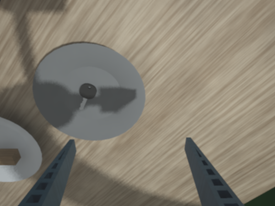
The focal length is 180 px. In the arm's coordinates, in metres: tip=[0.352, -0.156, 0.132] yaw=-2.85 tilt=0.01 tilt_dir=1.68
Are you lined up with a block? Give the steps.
Block: at (1, 156)
Going straight down, the gripper lands at: (130, 85)
Offset right in the image ≈ -0.214 m
Offset up in the image ≈ -0.124 m
Image right, in the arm's axes = (cos(yaw), sin(yaw)) = (cos(-2.85), sin(-2.85)) = (-0.958, -0.287)
Image up, in the arm's axes = (-sin(yaw), cos(yaw)) = (0.287, -0.958)
Move = offset right · image right + offset up · image up = -0.214 · (-0.958, -0.287) + (-0.124) · (0.287, -0.958) = (0.169, 0.180) m
Target = tip + move = (0.352, -0.156) + (0.169, 0.180) = (0.521, 0.024) m
Distance to move = √(0.169² + 0.180²) = 0.247 m
Lined up (within 0.02 m)? 0.247 ≥ 0.02, so no
